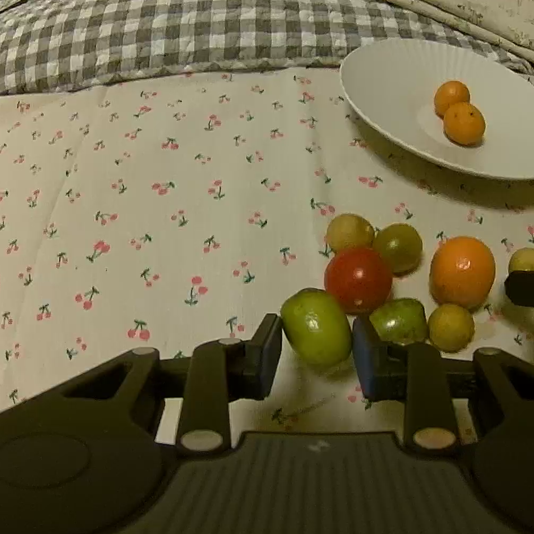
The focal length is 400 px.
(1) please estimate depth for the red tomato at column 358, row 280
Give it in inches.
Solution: 8.0 inches
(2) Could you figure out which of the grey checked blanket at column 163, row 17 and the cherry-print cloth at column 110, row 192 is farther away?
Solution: the grey checked blanket
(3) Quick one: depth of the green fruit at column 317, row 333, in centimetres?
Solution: 14.7 centimetres
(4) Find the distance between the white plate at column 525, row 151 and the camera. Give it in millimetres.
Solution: 303 millimetres
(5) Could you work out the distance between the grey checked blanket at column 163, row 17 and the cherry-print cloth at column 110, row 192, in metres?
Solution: 0.213 metres
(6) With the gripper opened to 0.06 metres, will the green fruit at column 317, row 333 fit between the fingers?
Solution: yes
